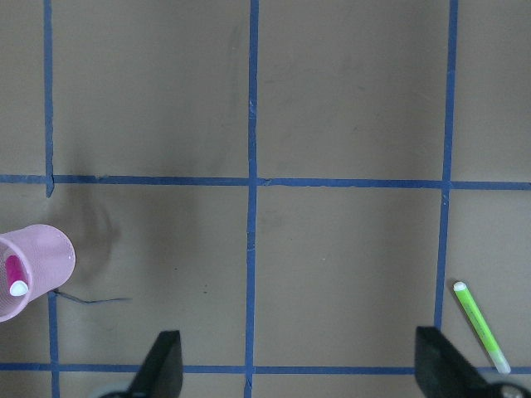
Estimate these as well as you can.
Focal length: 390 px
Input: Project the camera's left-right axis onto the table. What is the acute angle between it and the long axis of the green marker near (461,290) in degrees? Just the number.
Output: 59
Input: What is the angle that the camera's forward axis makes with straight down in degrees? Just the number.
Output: 5
